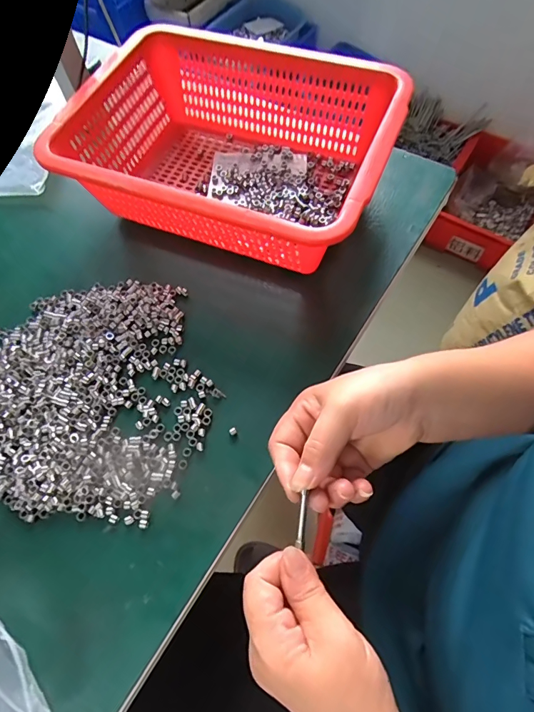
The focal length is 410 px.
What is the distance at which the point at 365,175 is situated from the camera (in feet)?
1.096

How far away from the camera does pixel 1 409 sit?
0.361 m

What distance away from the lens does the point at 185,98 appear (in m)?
0.501

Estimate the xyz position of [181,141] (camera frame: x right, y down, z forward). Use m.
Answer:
(-0.107, -0.268, 0.517)

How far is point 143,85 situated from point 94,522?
463 mm

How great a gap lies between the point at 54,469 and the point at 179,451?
10.2cm

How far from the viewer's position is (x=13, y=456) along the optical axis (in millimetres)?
347

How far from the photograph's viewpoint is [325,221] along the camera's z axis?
1.400ft

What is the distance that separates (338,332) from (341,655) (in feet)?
0.799

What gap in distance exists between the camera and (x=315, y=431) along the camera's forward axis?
0.902ft

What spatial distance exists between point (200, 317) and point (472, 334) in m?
0.888

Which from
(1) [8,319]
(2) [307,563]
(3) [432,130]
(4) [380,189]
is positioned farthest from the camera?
(3) [432,130]

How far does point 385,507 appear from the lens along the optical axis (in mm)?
471

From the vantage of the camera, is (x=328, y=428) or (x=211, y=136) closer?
(x=328, y=428)

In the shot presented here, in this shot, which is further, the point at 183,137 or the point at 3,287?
the point at 183,137

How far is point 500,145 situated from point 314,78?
1.380 metres

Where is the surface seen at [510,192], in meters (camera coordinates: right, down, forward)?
(0.846, -0.570, 1.437)

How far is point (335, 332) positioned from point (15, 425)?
293mm

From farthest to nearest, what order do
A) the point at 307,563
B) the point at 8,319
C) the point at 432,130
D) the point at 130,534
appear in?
the point at 432,130
the point at 8,319
the point at 130,534
the point at 307,563

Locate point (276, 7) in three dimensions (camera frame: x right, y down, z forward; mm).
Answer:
(36, -1321, 1564)

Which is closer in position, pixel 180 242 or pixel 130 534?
pixel 130 534

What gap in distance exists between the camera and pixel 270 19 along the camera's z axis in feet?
5.000

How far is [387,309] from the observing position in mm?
1267
